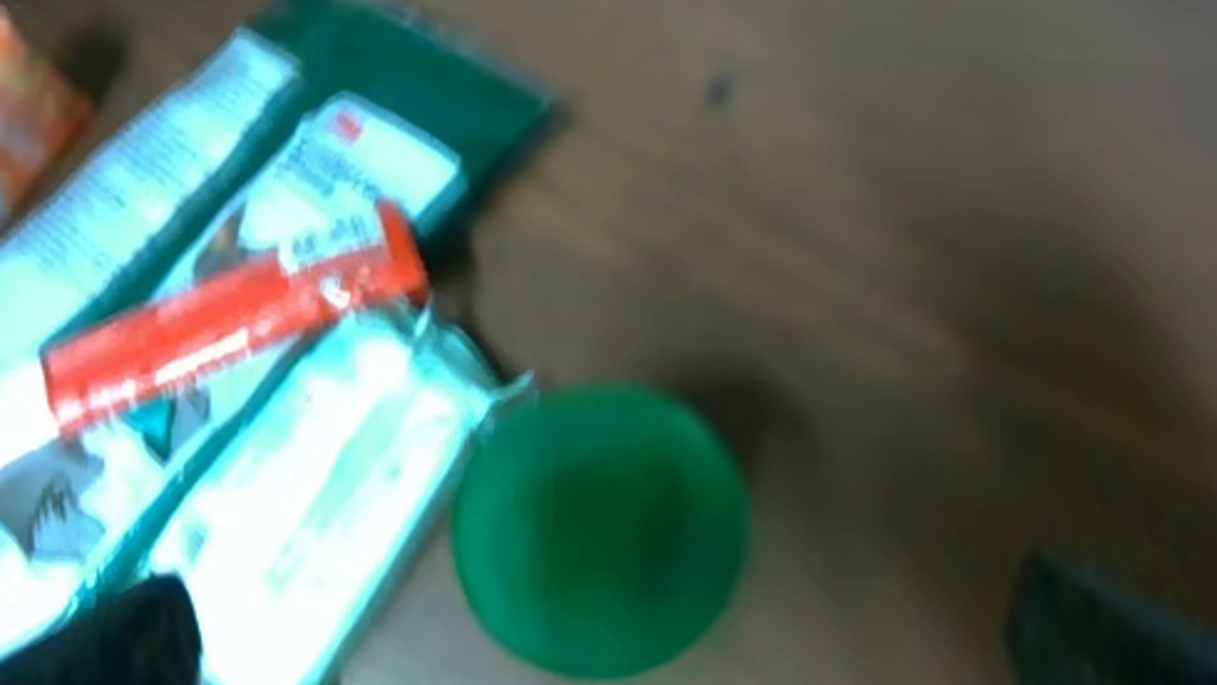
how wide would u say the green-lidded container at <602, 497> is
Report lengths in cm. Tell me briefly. From the image, the width of the green-lidded container at <602, 497> is estimated at 6.5cm.
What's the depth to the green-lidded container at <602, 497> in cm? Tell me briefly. Seen from the camera, the green-lidded container at <602, 497> lies at a depth of 18.0cm.
